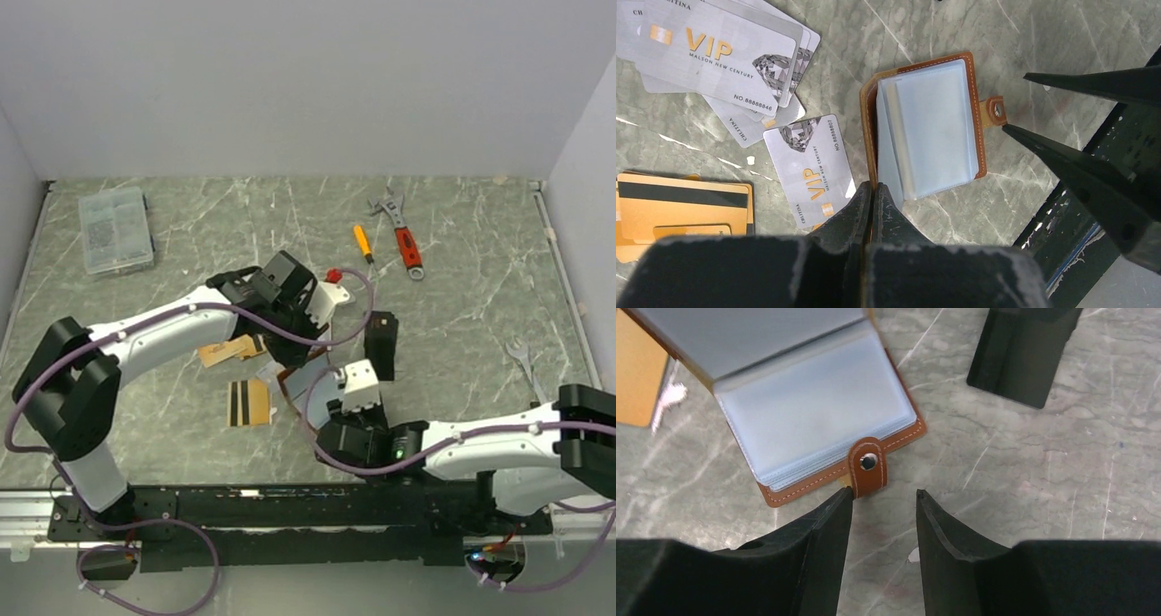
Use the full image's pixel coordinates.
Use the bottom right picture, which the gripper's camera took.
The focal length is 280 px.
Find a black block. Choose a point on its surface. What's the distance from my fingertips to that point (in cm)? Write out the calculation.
Where the fingertips would meet: at (882, 495), depth ≈ 14.9 cm
Black block: at (1025, 349), depth ≈ 17.9 cm
Forward = object depth - fingertip depth = 17.9 - 14.9 = 3.0 cm
Right of the fingertips ≈ 9.1 cm
Down from the fingertips ≈ -9.1 cm
Distance = √(forward² + right² + down²) = √(3.0² + 9.1² + (-9.1)²) = 13.2 cm
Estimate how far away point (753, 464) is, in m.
0.151
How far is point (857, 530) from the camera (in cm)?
16.8
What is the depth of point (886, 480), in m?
0.158
